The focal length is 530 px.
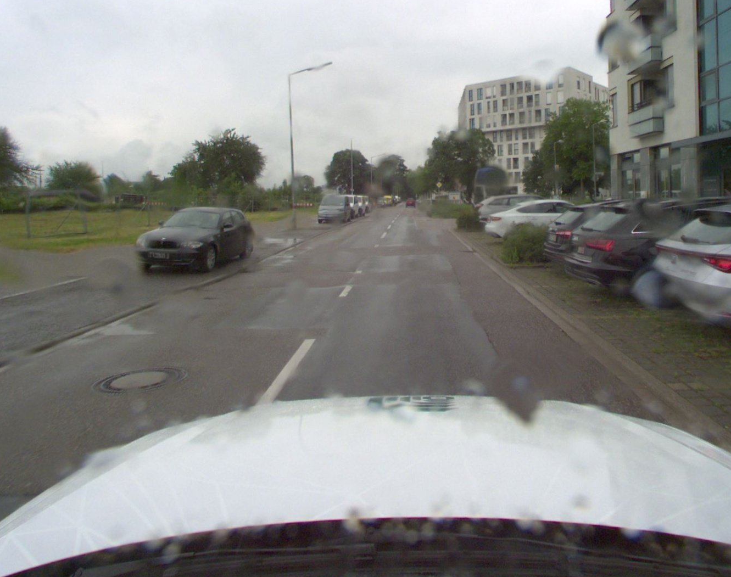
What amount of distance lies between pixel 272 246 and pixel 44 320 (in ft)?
35.9

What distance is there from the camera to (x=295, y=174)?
93.4ft

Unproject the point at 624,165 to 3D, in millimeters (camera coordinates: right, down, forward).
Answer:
(12449, -5741, 24077)

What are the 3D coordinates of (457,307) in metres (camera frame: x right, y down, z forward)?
(1.30, 0.23, 7.52)

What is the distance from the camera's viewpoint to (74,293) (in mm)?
9358

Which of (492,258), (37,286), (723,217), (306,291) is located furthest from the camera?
(492,258)

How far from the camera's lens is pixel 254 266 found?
13.3 metres

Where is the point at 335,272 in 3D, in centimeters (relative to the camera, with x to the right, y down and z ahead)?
(-59, -38, 1148)

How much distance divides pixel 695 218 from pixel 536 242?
6236 mm

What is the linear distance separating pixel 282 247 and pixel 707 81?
15.5 metres

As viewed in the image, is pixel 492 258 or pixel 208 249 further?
pixel 492 258

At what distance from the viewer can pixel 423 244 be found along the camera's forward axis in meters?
17.0

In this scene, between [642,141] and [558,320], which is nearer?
[558,320]

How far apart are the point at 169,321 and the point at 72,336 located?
111cm

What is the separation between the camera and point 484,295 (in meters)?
8.40

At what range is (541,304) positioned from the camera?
768 centimetres

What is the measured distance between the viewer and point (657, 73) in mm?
20852

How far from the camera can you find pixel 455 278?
1020 cm

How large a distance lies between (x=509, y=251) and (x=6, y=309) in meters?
9.59

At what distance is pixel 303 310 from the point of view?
7.68m

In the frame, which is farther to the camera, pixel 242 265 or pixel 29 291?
pixel 242 265

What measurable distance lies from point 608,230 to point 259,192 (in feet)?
199

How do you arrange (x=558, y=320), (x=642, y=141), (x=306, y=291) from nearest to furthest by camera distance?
(x=558, y=320)
(x=306, y=291)
(x=642, y=141)
